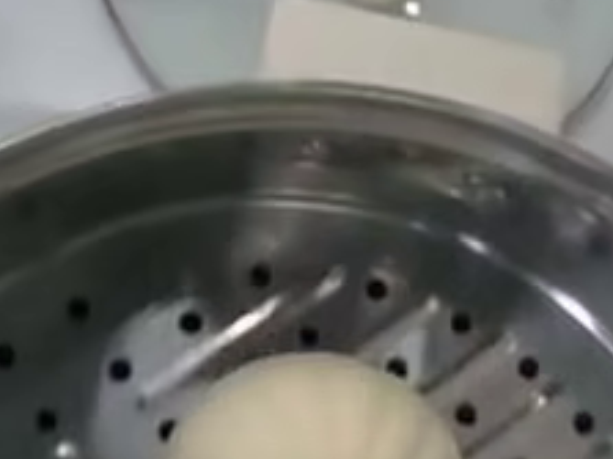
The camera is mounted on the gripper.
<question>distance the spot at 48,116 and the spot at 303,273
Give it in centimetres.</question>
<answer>22</answer>
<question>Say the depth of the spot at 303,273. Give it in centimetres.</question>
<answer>27</answer>
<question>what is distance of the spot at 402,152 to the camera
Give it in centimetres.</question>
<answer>23</answer>
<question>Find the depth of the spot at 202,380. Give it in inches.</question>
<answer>10</answer>
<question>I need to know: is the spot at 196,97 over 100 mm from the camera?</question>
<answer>yep</answer>
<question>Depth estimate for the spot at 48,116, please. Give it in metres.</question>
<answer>0.44</answer>
